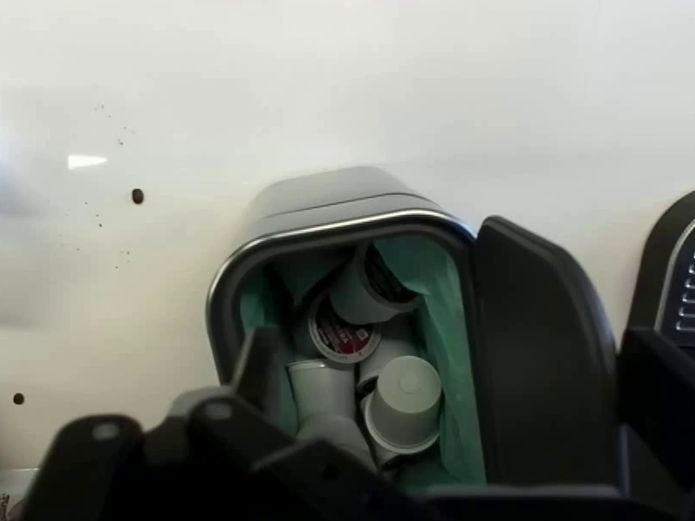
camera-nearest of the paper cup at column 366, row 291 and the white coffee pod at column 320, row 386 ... The paper cup.
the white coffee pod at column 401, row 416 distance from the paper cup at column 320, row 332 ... 2.8 inches.
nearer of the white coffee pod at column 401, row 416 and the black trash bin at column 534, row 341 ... The black trash bin.
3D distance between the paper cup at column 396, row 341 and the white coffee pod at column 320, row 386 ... 2.3 inches.
